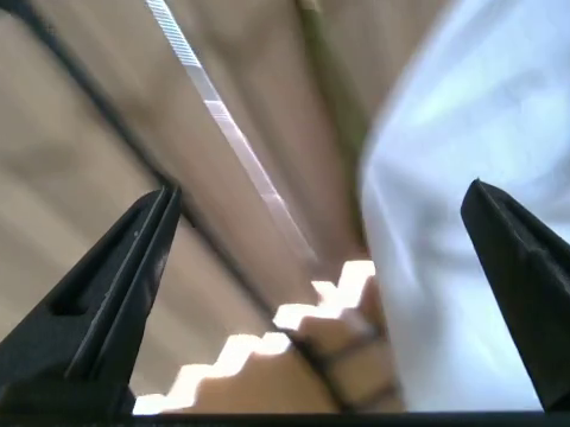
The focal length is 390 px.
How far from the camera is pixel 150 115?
0.652 metres

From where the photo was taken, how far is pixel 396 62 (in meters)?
0.769

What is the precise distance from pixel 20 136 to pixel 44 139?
3.1 cm

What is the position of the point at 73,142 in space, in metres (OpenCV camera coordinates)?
(-0.340, -0.114, 0.625)

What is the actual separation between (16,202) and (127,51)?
1.029 ft

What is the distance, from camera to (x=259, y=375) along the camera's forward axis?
1.129 m

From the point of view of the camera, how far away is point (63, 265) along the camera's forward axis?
740 mm

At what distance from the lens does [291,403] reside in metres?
1.041

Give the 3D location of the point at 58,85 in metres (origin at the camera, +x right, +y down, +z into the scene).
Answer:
(-0.337, -0.191, 0.578)

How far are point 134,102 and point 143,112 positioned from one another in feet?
0.065

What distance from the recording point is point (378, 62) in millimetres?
753

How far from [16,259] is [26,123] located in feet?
0.857

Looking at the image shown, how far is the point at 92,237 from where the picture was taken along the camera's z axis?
2.412ft

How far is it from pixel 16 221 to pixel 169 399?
2.269ft

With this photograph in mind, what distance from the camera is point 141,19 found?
0.568 metres

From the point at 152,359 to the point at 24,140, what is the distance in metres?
0.630

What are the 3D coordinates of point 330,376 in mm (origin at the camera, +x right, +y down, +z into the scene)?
(130, 463, 1091)

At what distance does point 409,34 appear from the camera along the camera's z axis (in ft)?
2.461
